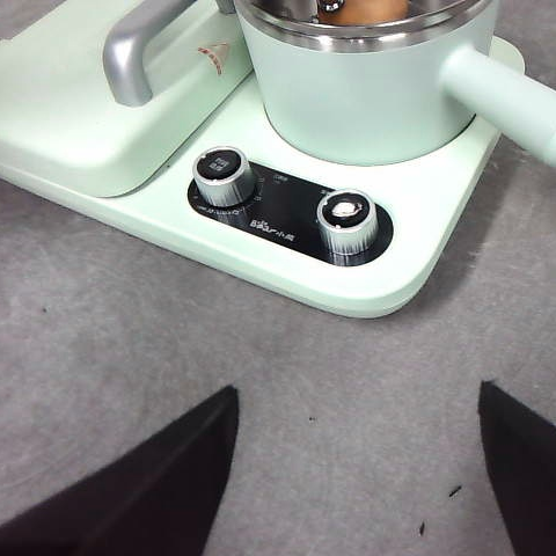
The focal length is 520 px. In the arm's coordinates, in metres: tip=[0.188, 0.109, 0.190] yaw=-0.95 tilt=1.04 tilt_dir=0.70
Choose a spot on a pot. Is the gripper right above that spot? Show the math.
Pot: pixel (378, 93)
Where the gripper would land: (399, 551)
Offset right in the picture ≈ 0.004 m
Offset up in the picture ≈ 0.204 m
Picture right, in the arm's axes = (cos(yaw), sin(yaw)) = (cos(-0.95), sin(-0.95)) = (0.582, -0.813)
Picture up, in the arm's axes = (-sin(yaw), cos(yaw)) = (0.813, 0.582)
Move = offset right × picture right + offset up × picture up = 0.004 × (0.582, -0.813) + 0.204 × (0.813, 0.582) = (0.168, 0.115) m
New position = tip + move = (0.188, 0.109) + (0.168, 0.115) = (0.356, 0.224) m
Length of the move = √(0.168² + 0.115²) = 0.204 m
Lined up (within 0.02 m)? 0.204 ≥ 0.02, so no
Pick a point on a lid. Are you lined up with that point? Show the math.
Lid: pixel (306, 23)
Where the gripper would land: (399, 551)
Offset right in the picture ≈ -0.029 m
Offset up in the picture ≈ 0.210 m
Picture right, in the arm's axes = (cos(yaw), sin(yaw)) = (cos(-0.95), sin(-0.95)) = (0.582, -0.813)
Picture up, in the arm's axes = (-sin(yaw), cos(yaw)) = (0.813, 0.582)
Move = offset right × picture right + offset up × picture up = -0.029 × (0.582, -0.813) + 0.210 × (0.813, 0.582) = (0.154, 0.146) m
New position = tip + move = (0.188, 0.109) + (0.154, 0.146) = (0.342, 0.255) m
Length of the move = √(0.154² + 0.146²) = 0.212 m
Lined up (within 0.02 m)? 0.212 ≥ 0.02, so no
